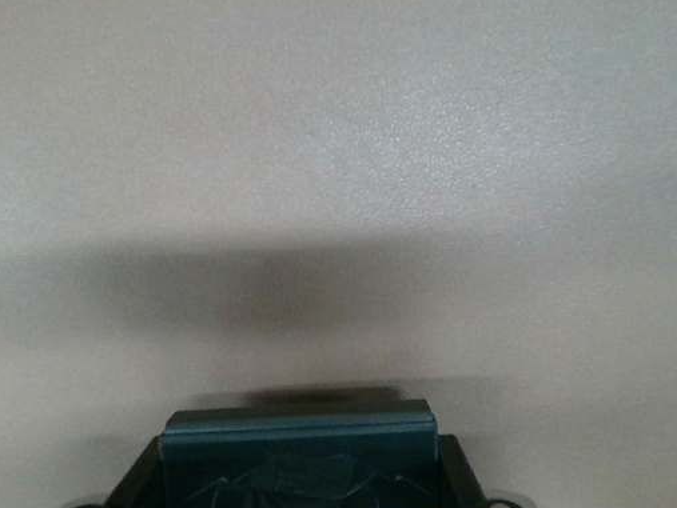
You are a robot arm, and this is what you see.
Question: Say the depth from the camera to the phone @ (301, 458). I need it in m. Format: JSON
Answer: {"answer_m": 0.133}

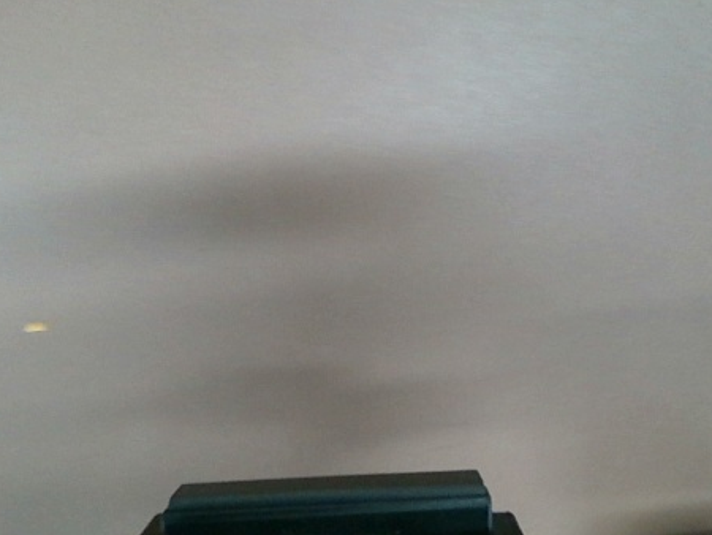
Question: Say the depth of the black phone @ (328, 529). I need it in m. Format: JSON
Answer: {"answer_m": 0.131}

